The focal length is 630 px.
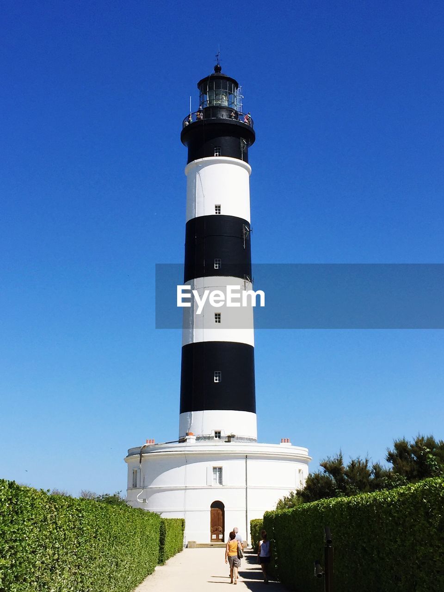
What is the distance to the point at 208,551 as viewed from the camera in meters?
28.0

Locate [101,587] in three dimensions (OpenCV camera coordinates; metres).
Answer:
(-2.19, 5.27, 11.41)

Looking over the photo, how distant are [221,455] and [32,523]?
23803mm

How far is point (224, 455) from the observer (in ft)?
102

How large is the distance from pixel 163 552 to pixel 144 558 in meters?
5.08

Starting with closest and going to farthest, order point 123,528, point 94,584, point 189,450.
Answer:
point 94,584, point 123,528, point 189,450

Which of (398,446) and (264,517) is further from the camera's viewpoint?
(264,517)

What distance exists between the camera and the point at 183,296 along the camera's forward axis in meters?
34.4

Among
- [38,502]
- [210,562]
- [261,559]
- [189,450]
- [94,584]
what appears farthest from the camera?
[189,450]

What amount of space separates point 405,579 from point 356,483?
40.4 ft

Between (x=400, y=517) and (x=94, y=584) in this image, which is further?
(x=94, y=584)

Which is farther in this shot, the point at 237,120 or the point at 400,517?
the point at 237,120

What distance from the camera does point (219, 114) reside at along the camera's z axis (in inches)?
1447

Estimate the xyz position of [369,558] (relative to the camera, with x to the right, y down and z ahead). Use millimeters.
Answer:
(2338, 4166, 10000)

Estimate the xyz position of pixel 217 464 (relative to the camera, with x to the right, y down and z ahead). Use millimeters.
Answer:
(-216, 8263, 30969)

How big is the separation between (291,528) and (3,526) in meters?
11.7

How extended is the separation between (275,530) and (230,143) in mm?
23295

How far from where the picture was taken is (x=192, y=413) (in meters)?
32.4

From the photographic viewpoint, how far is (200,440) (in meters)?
31.8

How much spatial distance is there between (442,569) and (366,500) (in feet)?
9.52

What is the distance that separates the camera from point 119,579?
1337cm

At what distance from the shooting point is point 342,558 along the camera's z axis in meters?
11.4

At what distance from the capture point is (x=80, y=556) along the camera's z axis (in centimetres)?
1014
